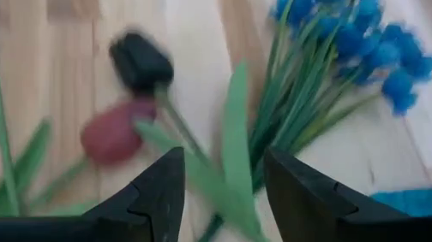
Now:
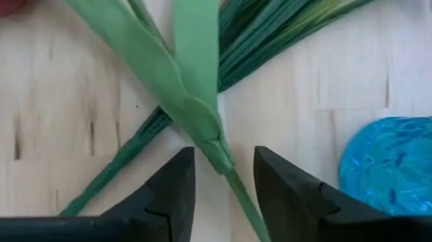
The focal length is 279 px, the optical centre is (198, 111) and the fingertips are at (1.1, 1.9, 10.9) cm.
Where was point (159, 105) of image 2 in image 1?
[216, 212]
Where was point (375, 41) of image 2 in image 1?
[355, 142]
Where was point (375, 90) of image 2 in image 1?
[362, 173]
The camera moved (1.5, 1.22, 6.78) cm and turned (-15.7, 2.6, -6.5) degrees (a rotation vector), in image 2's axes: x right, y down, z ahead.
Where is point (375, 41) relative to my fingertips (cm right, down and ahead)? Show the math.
In image 1: (355, 142)
Lens distortion: small
Corrected for the turn = (355, 142) rotated by (15.7, -2.6, 6.5) degrees = (338, 82)
Disparity in y = 82 − 41 = 41 px
Pixels from centre = 82 − 111 = -29 px
Depth = (focal length × move down − pixels from centre × move ahead) ÷ disparity = (279 × 1.22 − (-29) × 6.78) ÷ 41 = (340.38 − (-196.62)) ÷ 41 = 537 ÷ 41 = 13.1 cm
Right of the camera = (x − centre x) × depth ÷ focal length = (375 − 198) × 13.1 ÷ 279 = 8.3 cm
Down from the camera = (y − centre y) × depth ÷ focal length = (41 − 111) × 13.1 ÷ 279 = -3.3 cm
From the fingertips = (right, down, depth) − fingertips = (8.3, -3.3, 13.1) − (1.1, 1.9, 10.9) = (7.2, -5.2, 2.2) cm
Between the fingers? no
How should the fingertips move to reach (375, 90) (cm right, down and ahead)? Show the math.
In image 1: (362, 173)
Lens distortion: small
Corrected for the turn = (362, 173) rotated by (15.7, -2.6, 6.5) degrees = (337, 112)
Disparity in x = 337 − 375 = -38 px
Pixels from centre = 337 − 198 = 139 px
Depth = (focal length × move right − pixels from centre × move ahead) ÷ disparity = (279 × 1.5 − 139 × 6.78) ÷ (-38) = (418.5 − 942.42) ÷ (-38) = -523.92 ÷ (-38) = 13.8 cm
Right of the camera ≈ 8.9 cm
Down from the camera ≈ -1.1 cm
From the fingertips = (right, down, depth) − fingertips = (8.9, -1.1, 13.8) − (1.1, 1.9, 10.9) = (7.8, -3.0, 2.9) cm
Between the fingers? no
